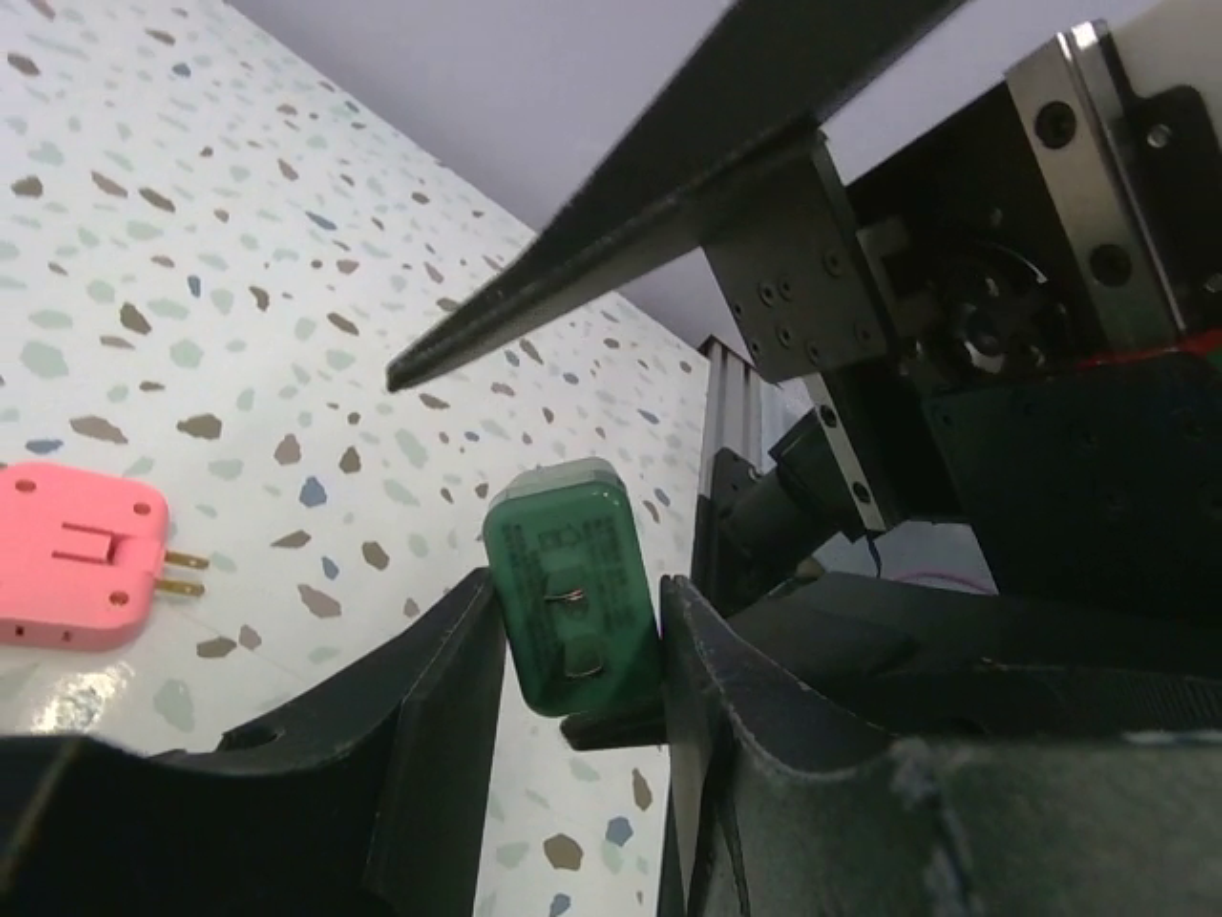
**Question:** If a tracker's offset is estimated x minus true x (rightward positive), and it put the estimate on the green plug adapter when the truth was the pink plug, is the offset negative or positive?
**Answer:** positive

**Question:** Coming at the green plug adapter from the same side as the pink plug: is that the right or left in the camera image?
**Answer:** left

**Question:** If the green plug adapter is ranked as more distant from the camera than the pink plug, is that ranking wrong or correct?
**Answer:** wrong

